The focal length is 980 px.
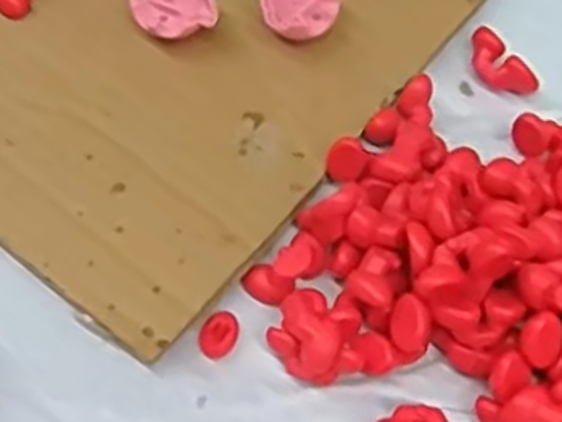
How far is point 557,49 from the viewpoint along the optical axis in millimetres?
382

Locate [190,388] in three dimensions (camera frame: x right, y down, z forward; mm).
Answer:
(-29, 58, 320)

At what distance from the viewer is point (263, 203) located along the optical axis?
13.44 inches

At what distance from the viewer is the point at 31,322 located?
0.325 m

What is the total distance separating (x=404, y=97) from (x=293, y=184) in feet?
0.178

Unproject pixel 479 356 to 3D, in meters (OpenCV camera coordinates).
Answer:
(0.064, 0.047, 0.318)

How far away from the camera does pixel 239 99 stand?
35.9 cm

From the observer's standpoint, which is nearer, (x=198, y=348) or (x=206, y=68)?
(x=198, y=348)

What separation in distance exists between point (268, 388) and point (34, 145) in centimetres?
12.0

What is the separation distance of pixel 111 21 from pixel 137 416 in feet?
0.500

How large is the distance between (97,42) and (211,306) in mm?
114

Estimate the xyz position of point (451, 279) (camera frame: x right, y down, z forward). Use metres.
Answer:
(0.054, 0.022, 0.310)

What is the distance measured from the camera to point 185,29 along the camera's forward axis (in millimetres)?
359

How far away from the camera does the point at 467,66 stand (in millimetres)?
377

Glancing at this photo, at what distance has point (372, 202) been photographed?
338 millimetres

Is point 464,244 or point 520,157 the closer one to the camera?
point 464,244

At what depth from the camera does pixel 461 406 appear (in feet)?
1.056

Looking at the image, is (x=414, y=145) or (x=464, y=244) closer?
(x=464, y=244)

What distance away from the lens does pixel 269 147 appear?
350 mm

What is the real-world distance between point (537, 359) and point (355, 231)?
71 mm

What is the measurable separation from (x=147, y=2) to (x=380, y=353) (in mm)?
154
